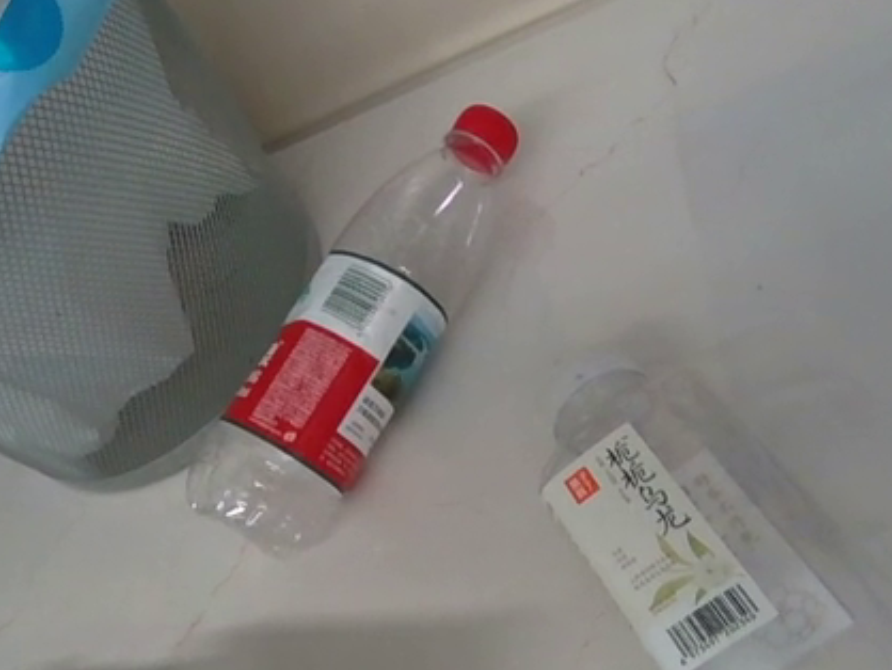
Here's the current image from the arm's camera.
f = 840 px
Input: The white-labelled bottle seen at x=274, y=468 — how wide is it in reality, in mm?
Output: The estimated width of the white-labelled bottle seen at x=274, y=468 is 60 millimetres.
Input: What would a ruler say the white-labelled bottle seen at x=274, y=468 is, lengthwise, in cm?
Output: The longest visible dimension of the white-labelled bottle seen at x=274, y=468 is 22.4 centimetres.
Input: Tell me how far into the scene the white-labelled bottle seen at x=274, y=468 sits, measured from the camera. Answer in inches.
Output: The depth of the white-labelled bottle seen at x=274, y=468 is 13.3 inches.
